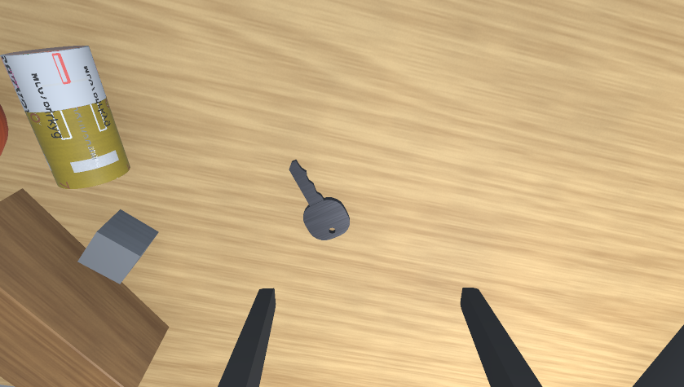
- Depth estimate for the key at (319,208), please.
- about 22.3 cm
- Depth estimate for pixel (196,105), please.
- about 19.9 cm
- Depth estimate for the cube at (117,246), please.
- about 20.8 cm
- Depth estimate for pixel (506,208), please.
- about 22.8 cm
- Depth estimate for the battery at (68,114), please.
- about 17.0 cm
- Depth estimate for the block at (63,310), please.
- about 20.7 cm
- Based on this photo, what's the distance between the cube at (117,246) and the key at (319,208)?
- about 11.1 cm
